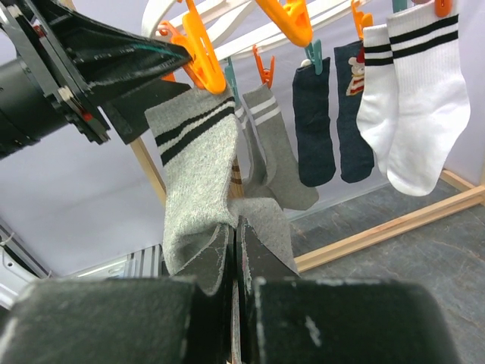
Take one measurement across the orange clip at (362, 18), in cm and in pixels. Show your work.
Actual size ≈ 1.8 cm
Edges: (354, 20), (371, 16)
Size in the image = √((371 - 354)² + (20 - 16)²) = 17 px
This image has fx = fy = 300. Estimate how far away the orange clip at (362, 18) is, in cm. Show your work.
Distance from the camera = focal length · actual size / size in the image = 300 · 1.8 / 17 = 31.8 cm
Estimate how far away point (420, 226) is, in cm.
61.0
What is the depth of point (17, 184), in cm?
62.2
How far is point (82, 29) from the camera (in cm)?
20.9
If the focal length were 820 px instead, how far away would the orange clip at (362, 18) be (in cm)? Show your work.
Distance from the camera = focal length · actual size / size in the image = 820 · 1.8 / 17 = 86.8 cm
